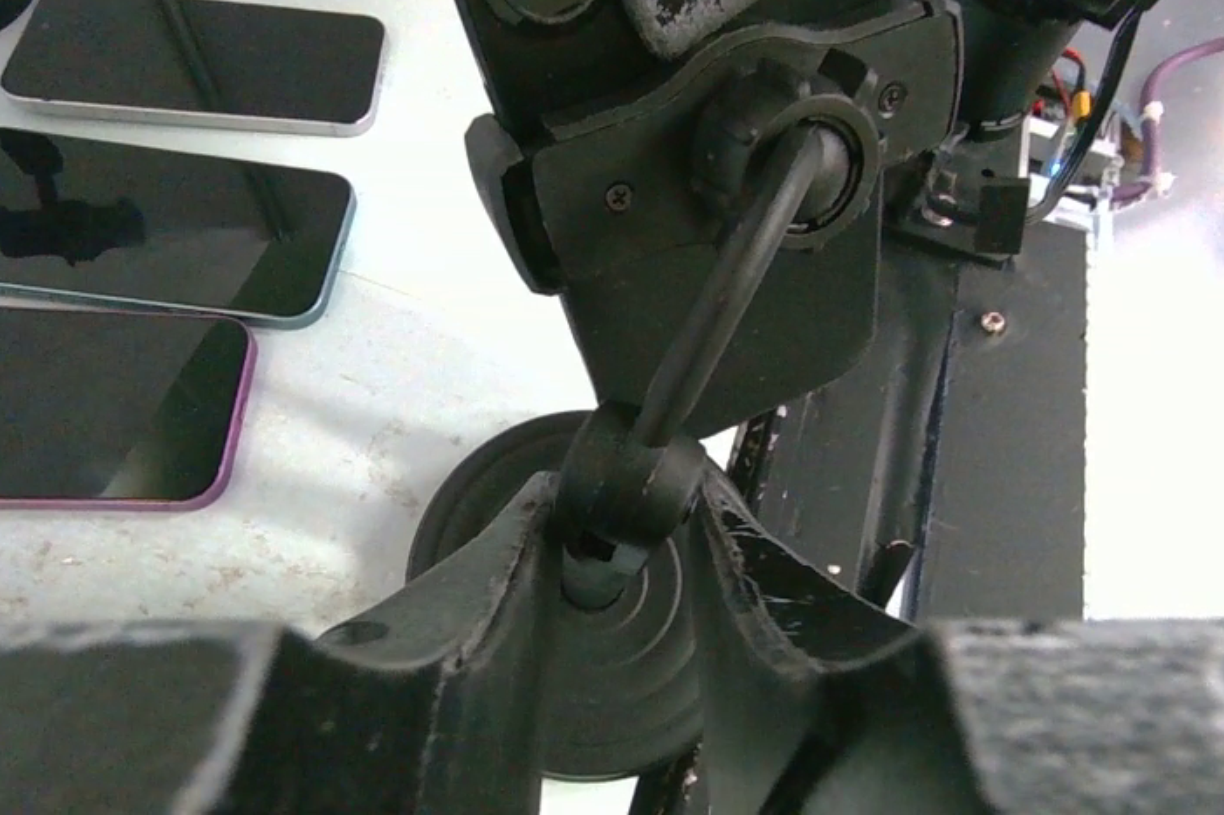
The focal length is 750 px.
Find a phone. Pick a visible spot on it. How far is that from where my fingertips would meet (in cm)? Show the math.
Where the fingertips would meet: pixel (626, 487), depth: about 14.9 cm
Phone: pixel (131, 56), depth: about 31.8 cm
Forward = object depth - fingertip depth = 31.8 - 14.9 = 16.9 cm
Right of the fingertips: about -21.5 cm
Down from the fingertips: about -16.4 cm
Straight-line distance = sqrt(forward^2 + right^2 + down^2) = sqrt(16.9^2 + (-21.5)^2 + (-16.4)^2) = 31.9 cm
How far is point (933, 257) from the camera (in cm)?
32.4
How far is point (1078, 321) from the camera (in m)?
0.32
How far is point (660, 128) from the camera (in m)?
0.12
